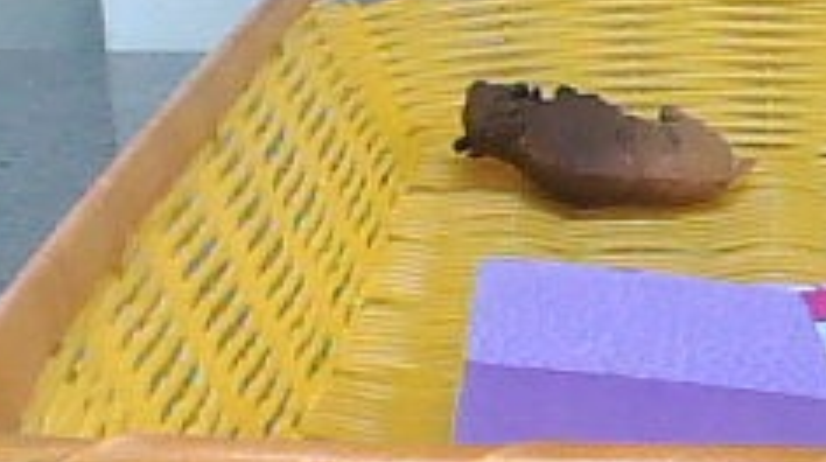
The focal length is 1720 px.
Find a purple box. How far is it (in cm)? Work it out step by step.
Pixel: (586, 351)
Opposite edges: (471, 351), (825, 355)
Size in the image = √((825 − 471)² + (355 − 351)²) = 354 px
Actual size ≈ 5.9 cm
Distance from the camera = focal length × actual size ÷ size in the image = 1720 × 5.9 ÷ 354 = 28.7 cm
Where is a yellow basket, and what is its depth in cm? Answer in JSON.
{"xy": [204, 393], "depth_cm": 34.0}
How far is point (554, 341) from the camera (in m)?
0.288
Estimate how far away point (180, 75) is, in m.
0.705
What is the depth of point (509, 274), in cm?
31.1
